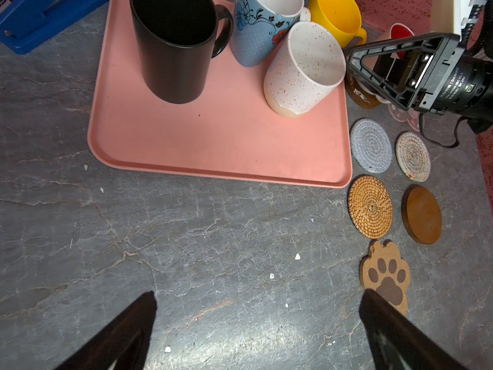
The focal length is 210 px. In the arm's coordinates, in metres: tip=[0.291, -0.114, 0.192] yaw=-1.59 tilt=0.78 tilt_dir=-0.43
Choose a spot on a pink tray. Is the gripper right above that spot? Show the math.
Pink tray: at (222, 135)
Spot straight below the gripper: (201, 261)
Error right in the picture: about 0.019 m
Error up in the picture: about 0.160 m
Picture right, in the arm's axes = (cos(yaw), sin(yaw)) = (cos(-1.59), sin(-1.59)) = (-0.019, -1.000)
Picture up, in the arm's axes = (-sin(yaw), cos(yaw)) = (1.000, -0.019)
Move = error right * picture right + error up * picture up = 0.019 * (-0.019, -1.000) + 0.160 * (1.000, -0.019) = (0.160, -0.022) m
Target = tip + move = (0.291, -0.114) + (0.160, -0.022) = (0.451, -0.136) m
Length of the move = sqrt(0.160^2 + (-0.022)^2) = 0.162 m
Lined up (within 0.02 m)? 0.162 >= 0.02, so no
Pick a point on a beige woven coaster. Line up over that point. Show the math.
Beige woven coaster: at (370, 203)
Spot straight below the gripper: (201, 261)
Error right in the picture: about 0.295 m
Error up in the picture: about 0.081 m
Picture right, in the arm's axes = (cos(yaw), sin(yaw)) = (cos(-1.59), sin(-1.59)) = (-0.019, -1.000)
Picture up, in the arm's axes = (-sin(yaw), cos(yaw)) = (1.000, -0.019)
Move = error right * picture right + error up * picture up = 0.295 * (-0.019, -1.000) + 0.081 * (1.000, -0.019) = (0.075, -0.297) m
Target = tip + move = (0.291, -0.114) + (0.075, -0.297) = (0.366, -0.411) m
Length of the move = sqrt(0.075^2 + (-0.297)^2) = 0.306 m
Lined up to begin with (within 0.02 m)? 0.306 >= 0.02, so no
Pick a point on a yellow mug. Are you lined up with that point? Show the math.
Yellow mug: at (337, 14)
Spot straight below the gripper: (201, 261)
Error right in the picture: about 0.180 m
Error up in the picture: about 0.349 m
Picture right, in the arm's axes = (cos(yaw), sin(yaw)) = (cos(-1.59), sin(-1.59)) = (-0.019, -1.000)
Picture up, in the arm's axes = (-sin(yaw), cos(yaw)) = (1.000, -0.019)
Move = error right * picture right + error up * picture up = 0.180 * (-0.019, -1.000) + 0.349 * (1.000, -0.019) = (0.346, -0.187) m
Target = tip + move = (0.291, -0.114) + (0.346, -0.187) = (0.637, -0.301) m
Length of the move = sqrt(0.346^2 + (-0.187)^2) = 0.393 m
Lined up (within 0.02 m)? 0.393 >= 0.02, so no
